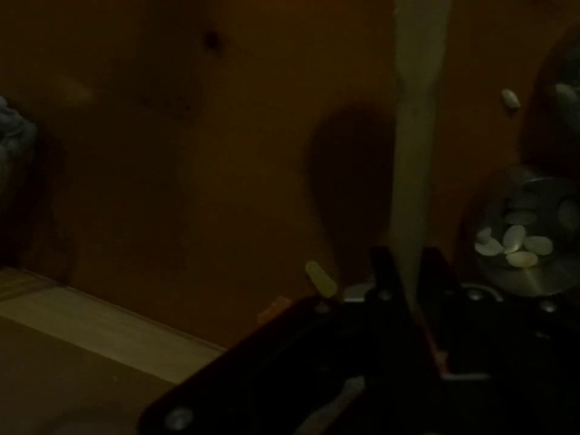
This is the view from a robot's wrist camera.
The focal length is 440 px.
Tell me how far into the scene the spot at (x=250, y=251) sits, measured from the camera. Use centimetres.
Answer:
Approximately 29.8 centimetres.
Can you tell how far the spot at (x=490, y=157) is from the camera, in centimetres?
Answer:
Maybe 24.7 centimetres.
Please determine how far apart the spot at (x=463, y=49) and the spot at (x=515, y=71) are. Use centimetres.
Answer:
It's about 3.0 centimetres.
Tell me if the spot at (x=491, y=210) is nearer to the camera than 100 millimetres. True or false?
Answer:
false
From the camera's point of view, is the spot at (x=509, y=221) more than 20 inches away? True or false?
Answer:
false
